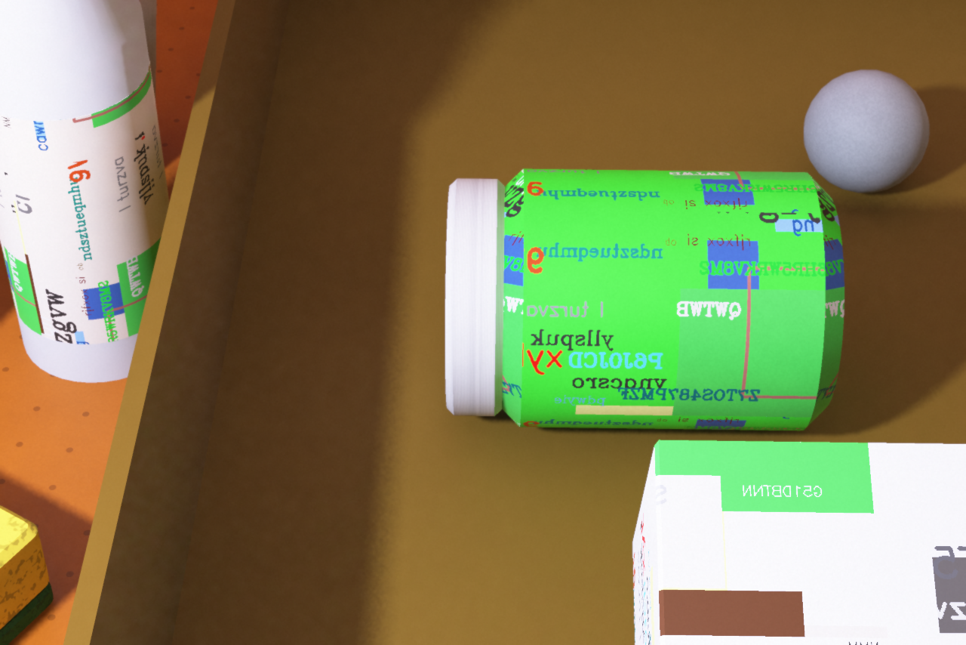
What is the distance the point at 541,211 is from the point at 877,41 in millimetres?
244

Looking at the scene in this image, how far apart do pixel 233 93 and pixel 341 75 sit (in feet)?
0.346

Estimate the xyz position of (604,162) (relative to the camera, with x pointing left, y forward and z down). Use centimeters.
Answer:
(-4.1, 59.9, -5.4)

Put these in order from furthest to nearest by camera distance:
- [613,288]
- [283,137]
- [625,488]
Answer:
[283,137] > [625,488] > [613,288]

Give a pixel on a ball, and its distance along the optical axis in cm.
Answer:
(866,131), 56.0 cm

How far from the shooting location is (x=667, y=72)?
2.102ft

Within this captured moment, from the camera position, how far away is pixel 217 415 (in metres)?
0.507

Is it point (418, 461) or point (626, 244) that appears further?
point (418, 461)

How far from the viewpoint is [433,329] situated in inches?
21.08

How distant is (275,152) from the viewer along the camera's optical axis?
603 mm

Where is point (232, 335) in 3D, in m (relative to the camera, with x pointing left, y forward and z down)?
(0.075, 0.533, 0.004)

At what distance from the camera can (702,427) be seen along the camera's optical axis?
484 millimetres

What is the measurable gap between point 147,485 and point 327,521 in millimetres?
76

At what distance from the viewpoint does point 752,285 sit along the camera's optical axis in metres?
0.456

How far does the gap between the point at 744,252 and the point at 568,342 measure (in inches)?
1.99

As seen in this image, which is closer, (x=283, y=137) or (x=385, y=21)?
(x=283, y=137)

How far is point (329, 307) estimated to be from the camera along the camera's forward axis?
543 millimetres

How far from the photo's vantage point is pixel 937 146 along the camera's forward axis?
0.607 meters
